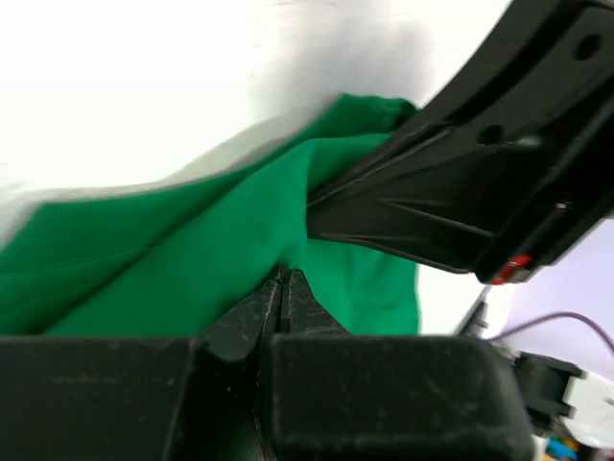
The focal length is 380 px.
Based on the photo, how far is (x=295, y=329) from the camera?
0.280 feet

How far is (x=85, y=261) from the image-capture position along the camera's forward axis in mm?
108

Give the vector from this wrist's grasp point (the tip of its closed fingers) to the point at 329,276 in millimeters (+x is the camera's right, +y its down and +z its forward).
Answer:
(21, 5, 45)

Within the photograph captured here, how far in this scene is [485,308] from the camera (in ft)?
1.950

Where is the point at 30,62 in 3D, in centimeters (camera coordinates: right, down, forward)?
(-6.8, -4.3, 9.4)

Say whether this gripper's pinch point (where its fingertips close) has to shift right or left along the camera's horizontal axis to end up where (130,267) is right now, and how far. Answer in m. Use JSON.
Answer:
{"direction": "left", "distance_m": 0.048}

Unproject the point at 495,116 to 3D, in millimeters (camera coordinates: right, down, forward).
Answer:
(66, -40, 126)

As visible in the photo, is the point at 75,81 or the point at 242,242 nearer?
the point at 75,81

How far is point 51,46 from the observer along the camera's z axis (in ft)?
0.315

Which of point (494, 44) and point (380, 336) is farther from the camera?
point (494, 44)

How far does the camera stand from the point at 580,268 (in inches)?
25.32

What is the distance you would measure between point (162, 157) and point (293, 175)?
48 mm

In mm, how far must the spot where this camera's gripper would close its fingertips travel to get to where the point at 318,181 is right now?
44

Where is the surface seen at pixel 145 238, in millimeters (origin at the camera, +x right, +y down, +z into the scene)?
(-51, 1, 123)

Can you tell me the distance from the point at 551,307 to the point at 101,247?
81.9 cm

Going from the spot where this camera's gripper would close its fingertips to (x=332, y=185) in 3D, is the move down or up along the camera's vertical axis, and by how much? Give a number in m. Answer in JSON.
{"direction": "up", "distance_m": 0.037}

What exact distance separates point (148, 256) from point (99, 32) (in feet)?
0.216

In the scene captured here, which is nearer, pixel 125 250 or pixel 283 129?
pixel 125 250

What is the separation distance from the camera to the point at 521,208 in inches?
5.57

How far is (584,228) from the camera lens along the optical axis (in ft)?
0.452

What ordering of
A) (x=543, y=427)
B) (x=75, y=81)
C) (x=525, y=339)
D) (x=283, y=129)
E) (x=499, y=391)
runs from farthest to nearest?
(x=525, y=339) → (x=543, y=427) → (x=283, y=129) → (x=75, y=81) → (x=499, y=391)

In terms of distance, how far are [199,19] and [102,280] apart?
9.0 cm

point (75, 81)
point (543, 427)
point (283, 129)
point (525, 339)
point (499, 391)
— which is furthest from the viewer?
point (525, 339)

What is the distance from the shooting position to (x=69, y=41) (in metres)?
0.099

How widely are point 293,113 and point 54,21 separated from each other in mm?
94

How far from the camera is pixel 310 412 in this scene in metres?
0.031

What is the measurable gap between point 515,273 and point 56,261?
167mm
